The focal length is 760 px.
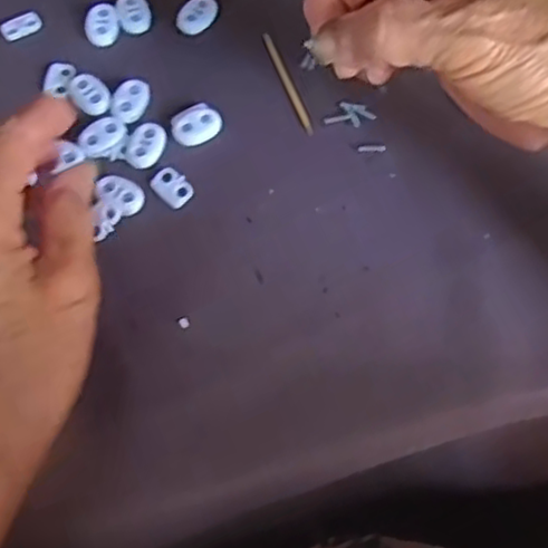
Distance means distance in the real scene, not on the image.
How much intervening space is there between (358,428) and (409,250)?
8.1 centimetres

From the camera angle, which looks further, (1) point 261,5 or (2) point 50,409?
(1) point 261,5

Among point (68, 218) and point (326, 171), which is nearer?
point (68, 218)

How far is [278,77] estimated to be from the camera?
1.207 ft

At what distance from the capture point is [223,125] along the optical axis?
1.153 feet

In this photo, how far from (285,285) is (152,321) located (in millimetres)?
58

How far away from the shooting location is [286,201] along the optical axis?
1.122 feet

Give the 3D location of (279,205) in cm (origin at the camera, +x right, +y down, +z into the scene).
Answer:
(0.2, -3.0, 34.1)

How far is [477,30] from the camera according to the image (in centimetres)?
26.3

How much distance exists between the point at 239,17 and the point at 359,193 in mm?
113

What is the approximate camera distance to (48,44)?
14.37 inches

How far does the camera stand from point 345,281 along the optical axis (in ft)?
1.076

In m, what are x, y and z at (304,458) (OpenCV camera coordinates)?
(0.012, 0.073, 0.304)

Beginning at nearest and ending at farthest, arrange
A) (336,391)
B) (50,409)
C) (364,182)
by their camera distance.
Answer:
(50,409), (336,391), (364,182)

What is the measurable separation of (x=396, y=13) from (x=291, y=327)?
129mm

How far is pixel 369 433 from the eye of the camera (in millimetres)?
309

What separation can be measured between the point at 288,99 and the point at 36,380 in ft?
0.612

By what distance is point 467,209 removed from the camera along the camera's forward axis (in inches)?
13.48

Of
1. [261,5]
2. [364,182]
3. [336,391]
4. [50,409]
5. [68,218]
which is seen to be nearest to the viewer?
[50,409]

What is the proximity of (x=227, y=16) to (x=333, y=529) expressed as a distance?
0.842ft

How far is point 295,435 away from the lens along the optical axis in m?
0.306

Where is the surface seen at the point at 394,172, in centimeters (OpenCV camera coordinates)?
(5.5, -4.6, 35.1)

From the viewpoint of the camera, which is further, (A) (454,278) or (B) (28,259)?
(A) (454,278)
